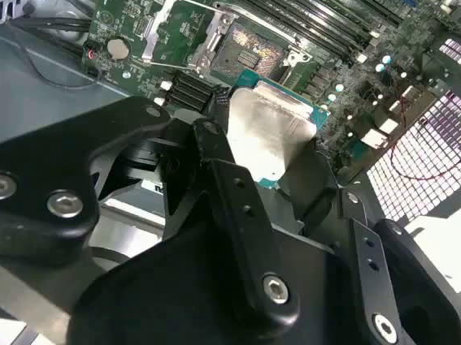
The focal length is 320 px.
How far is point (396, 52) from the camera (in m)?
0.30
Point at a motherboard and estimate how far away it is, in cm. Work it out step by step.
Position in the image: (341, 30)
Endpoints: (85, 67), (426, 67)
Size in the image = 426 - 85 = 341 px
Physical size ≈ 33.3 cm
Depth = focal length × physical size / size in the image = 320 × 33.3 / 341 = 31.2 cm
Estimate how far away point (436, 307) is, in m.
0.09
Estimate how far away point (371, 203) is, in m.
0.32
